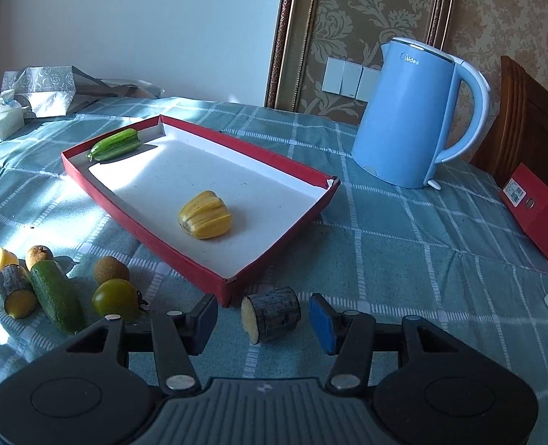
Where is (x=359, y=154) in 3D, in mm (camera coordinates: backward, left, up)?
(-449, -144, 114)

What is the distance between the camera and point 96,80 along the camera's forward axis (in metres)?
0.515

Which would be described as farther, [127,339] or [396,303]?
[396,303]

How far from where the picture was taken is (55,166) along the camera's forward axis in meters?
0.324

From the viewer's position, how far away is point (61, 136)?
0.404 metres

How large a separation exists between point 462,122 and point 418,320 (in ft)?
2.670

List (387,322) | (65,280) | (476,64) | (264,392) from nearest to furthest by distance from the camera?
(264,392) → (65,280) → (387,322) → (476,64)

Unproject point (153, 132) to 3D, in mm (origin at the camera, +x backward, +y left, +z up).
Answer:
(-419, 196, 150)

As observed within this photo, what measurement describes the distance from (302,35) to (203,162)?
1.409ft

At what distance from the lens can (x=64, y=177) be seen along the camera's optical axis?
308 mm

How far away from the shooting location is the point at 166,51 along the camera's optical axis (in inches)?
24.77

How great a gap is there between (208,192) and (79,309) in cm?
16.4

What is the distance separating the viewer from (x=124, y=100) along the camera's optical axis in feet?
1.884

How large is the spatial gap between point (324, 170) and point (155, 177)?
0.780 ft

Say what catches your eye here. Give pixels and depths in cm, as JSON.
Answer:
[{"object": "stub", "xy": [271, 313], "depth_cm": 17.9}]

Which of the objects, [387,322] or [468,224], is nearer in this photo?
[387,322]

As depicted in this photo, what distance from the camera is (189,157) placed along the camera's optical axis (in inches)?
14.89

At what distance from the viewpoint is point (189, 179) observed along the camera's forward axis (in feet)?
1.097
